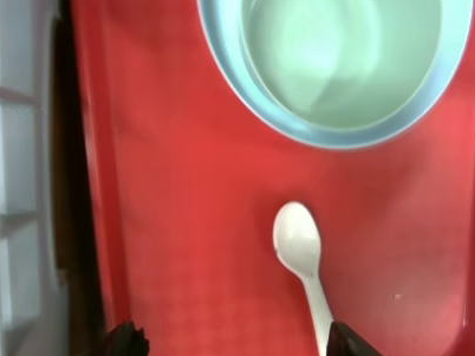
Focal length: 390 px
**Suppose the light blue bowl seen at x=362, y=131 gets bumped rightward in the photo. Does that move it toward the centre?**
no

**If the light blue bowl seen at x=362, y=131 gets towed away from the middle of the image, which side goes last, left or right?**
left

